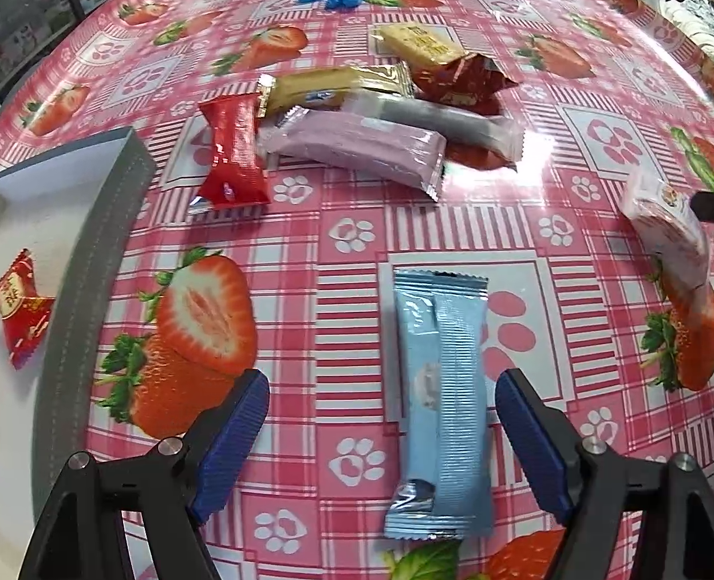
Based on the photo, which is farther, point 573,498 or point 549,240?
point 549,240

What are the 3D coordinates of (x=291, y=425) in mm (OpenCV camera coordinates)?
(-24, 49, 121)

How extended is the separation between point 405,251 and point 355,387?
60mm

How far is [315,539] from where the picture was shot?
0.334 feet

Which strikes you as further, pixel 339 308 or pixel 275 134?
pixel 275 134

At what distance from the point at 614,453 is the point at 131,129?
24.1cm

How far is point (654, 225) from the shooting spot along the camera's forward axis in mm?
128

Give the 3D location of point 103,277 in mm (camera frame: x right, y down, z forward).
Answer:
(-125, -5, 141)

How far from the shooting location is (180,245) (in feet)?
0.512

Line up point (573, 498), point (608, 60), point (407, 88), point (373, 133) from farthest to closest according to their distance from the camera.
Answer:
point (608, 60) > point (407, 88) > point (373, 133) > point (573, 498)

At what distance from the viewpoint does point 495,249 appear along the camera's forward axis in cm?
14.5

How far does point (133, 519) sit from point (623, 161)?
325mm

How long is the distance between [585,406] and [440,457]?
66mm

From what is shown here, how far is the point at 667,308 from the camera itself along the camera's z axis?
0.125m

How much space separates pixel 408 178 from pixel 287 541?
15.7 centimetres

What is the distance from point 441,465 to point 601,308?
99 millimetres

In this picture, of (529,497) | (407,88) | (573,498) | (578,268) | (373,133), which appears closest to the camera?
(573,498)

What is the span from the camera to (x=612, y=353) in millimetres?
121

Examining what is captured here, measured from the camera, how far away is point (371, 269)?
0.145 metres

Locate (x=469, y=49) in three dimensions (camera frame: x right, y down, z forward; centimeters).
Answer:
(8.6, -19.1, 22.1)

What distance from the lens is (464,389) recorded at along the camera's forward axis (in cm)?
10.9

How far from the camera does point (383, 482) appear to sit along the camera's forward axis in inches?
4.33
